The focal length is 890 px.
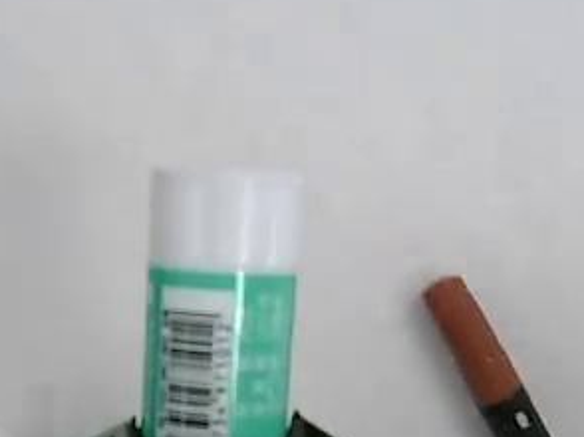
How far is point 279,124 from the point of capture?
0.193m

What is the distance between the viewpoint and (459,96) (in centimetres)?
18.9

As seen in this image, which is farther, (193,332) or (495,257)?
(495,257)

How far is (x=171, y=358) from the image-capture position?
0.402ft

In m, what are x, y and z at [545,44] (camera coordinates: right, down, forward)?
(0.050, -0.034, 0.187)

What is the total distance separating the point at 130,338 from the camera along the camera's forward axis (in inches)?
7.82

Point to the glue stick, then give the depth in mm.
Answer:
(223, 336), 122 mm

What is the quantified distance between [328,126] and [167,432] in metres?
0.089

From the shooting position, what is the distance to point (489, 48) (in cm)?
18.8

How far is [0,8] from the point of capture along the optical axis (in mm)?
197

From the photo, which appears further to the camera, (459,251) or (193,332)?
(459,251)

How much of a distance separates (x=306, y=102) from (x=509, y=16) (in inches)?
1.69

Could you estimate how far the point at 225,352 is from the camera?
4.78 inches

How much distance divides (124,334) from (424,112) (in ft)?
0.265

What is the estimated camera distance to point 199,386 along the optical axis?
0.397ft

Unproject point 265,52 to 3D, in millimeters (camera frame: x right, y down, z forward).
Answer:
(-6, -35, 192)
